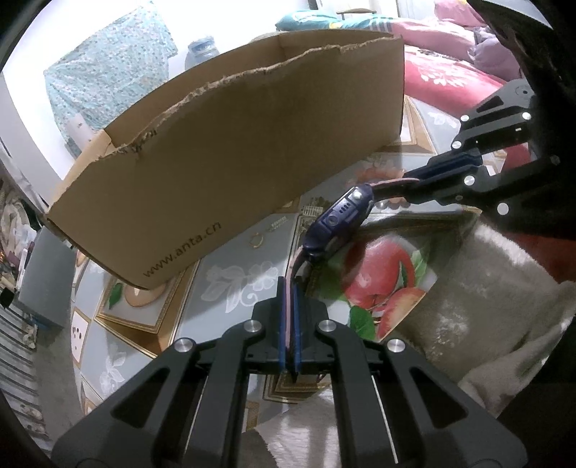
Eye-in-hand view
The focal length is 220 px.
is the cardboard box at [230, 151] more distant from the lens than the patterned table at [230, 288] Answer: No.
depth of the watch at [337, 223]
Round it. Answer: 11 cm.
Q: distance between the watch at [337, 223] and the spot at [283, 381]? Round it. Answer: 10 cm
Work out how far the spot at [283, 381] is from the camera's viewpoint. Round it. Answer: The camera is 11 cm from the spot at [283, 381].
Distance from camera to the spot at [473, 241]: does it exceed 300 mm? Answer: No.
